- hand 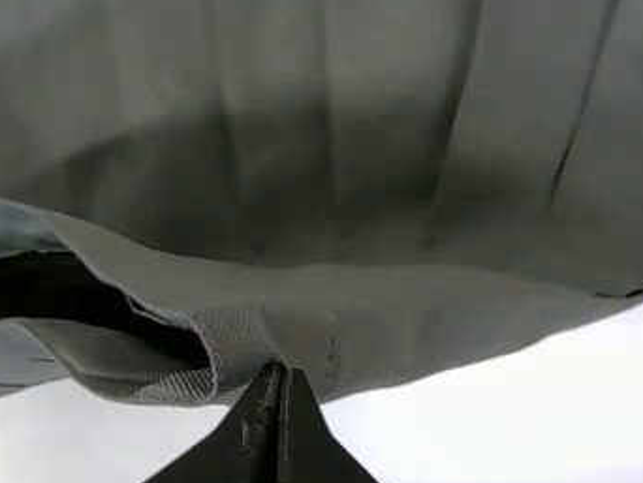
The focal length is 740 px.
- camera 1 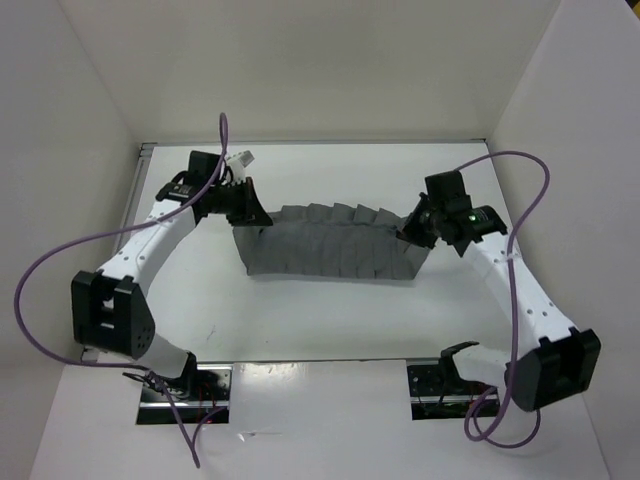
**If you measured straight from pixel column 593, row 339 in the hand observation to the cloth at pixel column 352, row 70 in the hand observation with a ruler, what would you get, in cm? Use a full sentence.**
The actual distance between pixel column 593, row 339 in the hand observation and the cloth at pixel column 352, row 70 in the hand observation is close to 14.9 cm.

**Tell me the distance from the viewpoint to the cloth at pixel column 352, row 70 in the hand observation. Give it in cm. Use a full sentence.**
In camera coordinates, the cloth at pixel column 352, row 70 in the hand observation has a depth of 30.8 cm.

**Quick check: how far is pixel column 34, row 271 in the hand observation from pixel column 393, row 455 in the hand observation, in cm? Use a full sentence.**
From pixel column 34, row 271 in the hand observation to pixel column 393, row 455 in the hand observation it is 20.1 cm.

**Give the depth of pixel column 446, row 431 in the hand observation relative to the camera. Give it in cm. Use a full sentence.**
Pixel column 446, row 431 in the hand observation is at a depth of 35.1 cm.

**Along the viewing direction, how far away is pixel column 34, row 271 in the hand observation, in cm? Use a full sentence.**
The distance between the lens and pixel column 34, row 271 in the hand observation is 26.6 cm.

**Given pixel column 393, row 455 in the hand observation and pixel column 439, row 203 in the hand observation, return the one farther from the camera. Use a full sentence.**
Between pixel column 439, row 203 in the hand observation and pixel column 393, row 455 in the hand observation, the one that lies farther from the camera is pixel column 393, row 455 in the hand observation.

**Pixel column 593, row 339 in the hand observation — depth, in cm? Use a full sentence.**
Pixel column 593, row 339 in the hand observation appears at a camera distance of 30.5 cm.

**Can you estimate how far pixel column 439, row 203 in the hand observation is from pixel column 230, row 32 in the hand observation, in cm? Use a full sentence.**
Taking depth into account, pixel column 230, row 32 in the hand observation and pixel column 439, row 203 in the hand observation are 12.0 cm apart.

